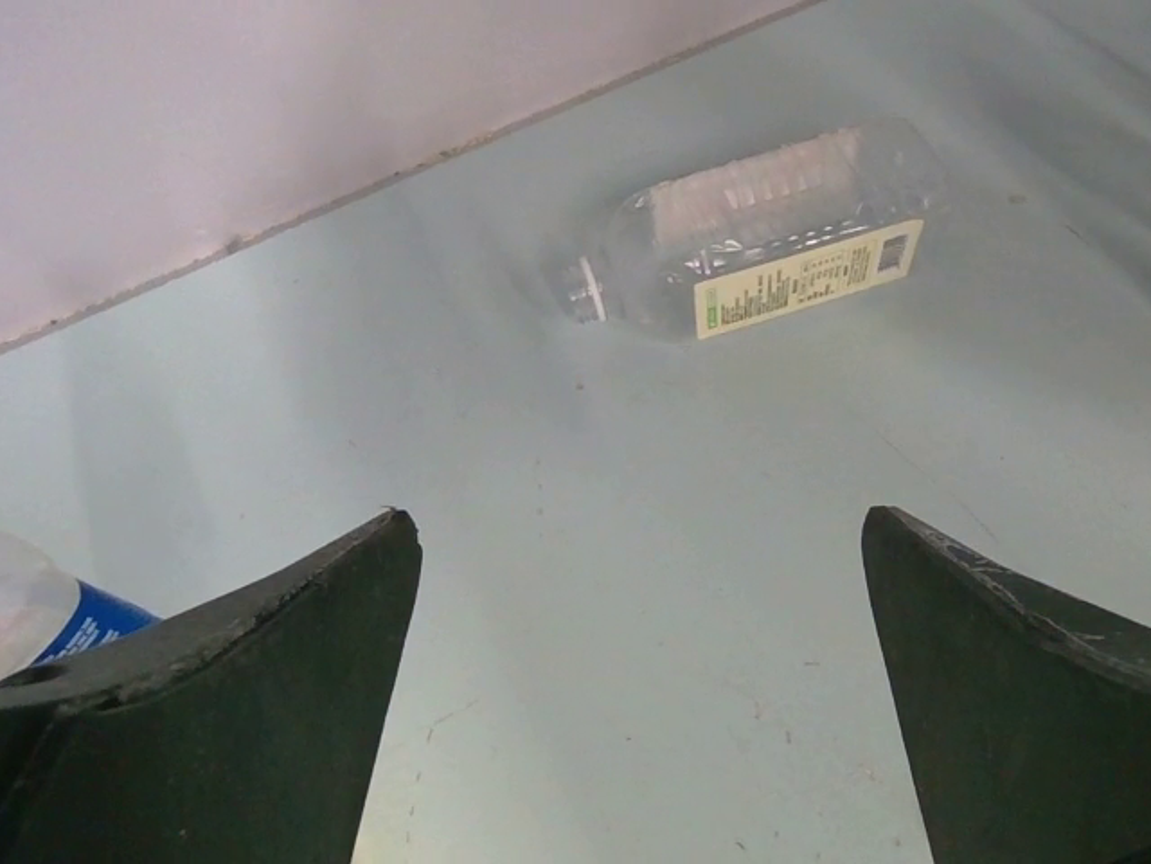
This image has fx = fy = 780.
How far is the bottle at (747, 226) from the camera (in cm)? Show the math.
Real size ≈ 9.2 cm
Opposite edges: (729, 165), (774, 315)
Size in pixels = √((774 − 729)² + (315 − 165)²) = 157 px
Distance from the camera = focal length × real size ÷ size in pixels = 780 × 9.2 ÷ 157 = 45.7 cm
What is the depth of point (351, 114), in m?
0.560
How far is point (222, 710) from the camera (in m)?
0.084
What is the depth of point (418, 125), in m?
0.591
